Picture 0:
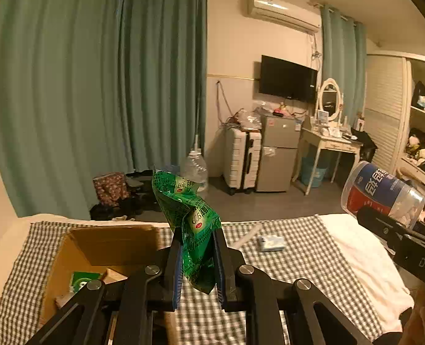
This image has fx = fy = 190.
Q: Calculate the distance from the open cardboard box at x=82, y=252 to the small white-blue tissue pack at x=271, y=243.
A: 50 centimeters
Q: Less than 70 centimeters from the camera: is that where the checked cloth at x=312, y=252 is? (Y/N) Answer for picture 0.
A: Y
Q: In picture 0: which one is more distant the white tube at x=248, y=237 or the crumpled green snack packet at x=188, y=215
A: the white tube
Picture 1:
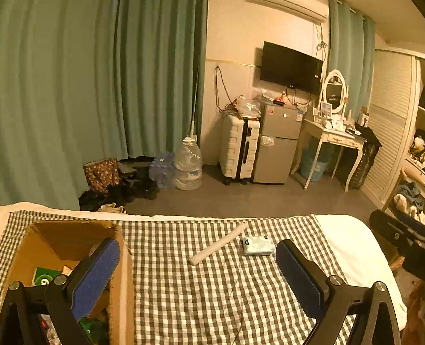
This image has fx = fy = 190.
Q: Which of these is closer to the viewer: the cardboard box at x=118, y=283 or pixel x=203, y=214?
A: the cardboard box at x=118, y=283
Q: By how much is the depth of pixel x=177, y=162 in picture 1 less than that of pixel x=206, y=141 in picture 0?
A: 48 centimeters
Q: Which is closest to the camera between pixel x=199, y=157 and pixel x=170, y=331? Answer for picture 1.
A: pixel x=170, y=331
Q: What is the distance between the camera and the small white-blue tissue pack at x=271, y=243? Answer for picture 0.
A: 49 centimeters
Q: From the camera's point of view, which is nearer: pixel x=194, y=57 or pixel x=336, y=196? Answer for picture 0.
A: pixel x=194, y=57
